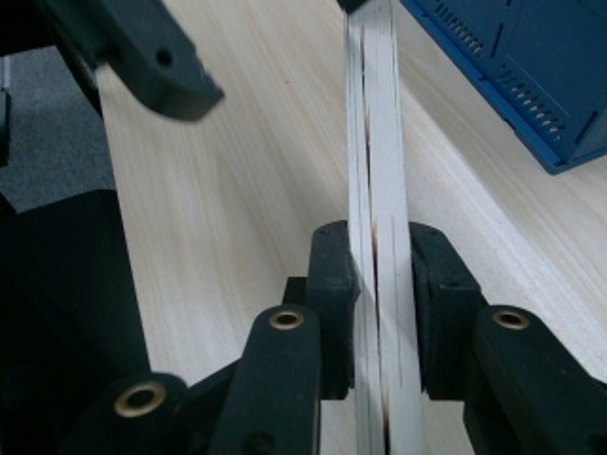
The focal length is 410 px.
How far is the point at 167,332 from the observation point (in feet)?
0.714

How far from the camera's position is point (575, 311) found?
192 mm

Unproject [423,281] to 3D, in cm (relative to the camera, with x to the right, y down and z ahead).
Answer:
(2.4, 1.1, 8.1)

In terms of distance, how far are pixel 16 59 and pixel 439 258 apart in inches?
66.13

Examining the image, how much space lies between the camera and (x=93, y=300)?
31.2 cm

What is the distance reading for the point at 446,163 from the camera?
247mm

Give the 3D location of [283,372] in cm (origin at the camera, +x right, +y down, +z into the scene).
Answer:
(-0.3, 2.1, 5.9)

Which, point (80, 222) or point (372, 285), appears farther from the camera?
point (80, 222)

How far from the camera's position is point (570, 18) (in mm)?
190

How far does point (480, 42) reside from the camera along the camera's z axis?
10.32 inches

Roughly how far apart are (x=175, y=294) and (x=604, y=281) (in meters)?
0.225

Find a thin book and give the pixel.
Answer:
(374, 143)

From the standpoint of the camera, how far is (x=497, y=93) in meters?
0.263

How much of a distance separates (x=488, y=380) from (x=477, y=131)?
0.228 metres

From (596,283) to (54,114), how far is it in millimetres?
1384

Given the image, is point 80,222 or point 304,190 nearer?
point 304,190

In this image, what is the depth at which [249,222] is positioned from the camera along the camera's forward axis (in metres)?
0.244

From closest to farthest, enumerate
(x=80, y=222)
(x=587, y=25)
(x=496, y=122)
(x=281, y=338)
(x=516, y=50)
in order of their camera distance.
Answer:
(x=281, y=338) < (x=587, y=25) < (x=516, y=50) < (x=496, y=122) < (x=80, y=222)
